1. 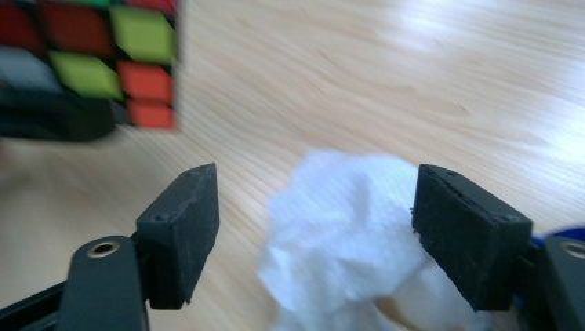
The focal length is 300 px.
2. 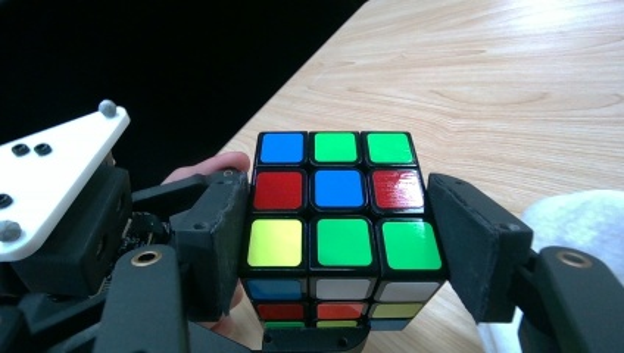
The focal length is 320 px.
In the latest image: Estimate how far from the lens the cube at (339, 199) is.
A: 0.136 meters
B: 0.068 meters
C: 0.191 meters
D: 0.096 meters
D
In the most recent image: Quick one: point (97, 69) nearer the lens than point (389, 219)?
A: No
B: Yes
A
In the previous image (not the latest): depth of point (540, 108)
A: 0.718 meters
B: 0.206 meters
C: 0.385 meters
B
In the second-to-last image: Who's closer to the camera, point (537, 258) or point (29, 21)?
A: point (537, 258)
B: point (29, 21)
A
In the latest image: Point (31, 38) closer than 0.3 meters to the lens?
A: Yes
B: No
B
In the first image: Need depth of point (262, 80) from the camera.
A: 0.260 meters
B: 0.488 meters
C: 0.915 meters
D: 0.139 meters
A
